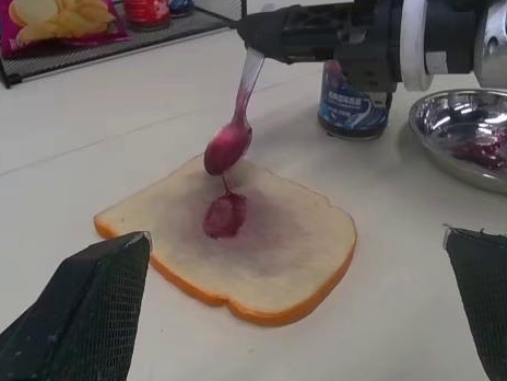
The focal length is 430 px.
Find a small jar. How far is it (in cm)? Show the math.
Position in the image: (352, 108)
Edges: (321, 97), (390, 108)
Size in the image = √((390 − 321)² + (108 − 97)²) = 70 px
Actual size ≈ 5.4 cm
Distance = focal length × actual size / size in the image = 430 × 5.4 / 70 = 33.2 cm
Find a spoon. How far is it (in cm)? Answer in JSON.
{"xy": [239, 117], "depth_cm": 27.5}
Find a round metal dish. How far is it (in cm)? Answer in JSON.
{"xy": [429, 130], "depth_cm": 34.2}
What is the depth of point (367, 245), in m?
0.26
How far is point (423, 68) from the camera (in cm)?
22.5
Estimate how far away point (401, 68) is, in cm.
22.8
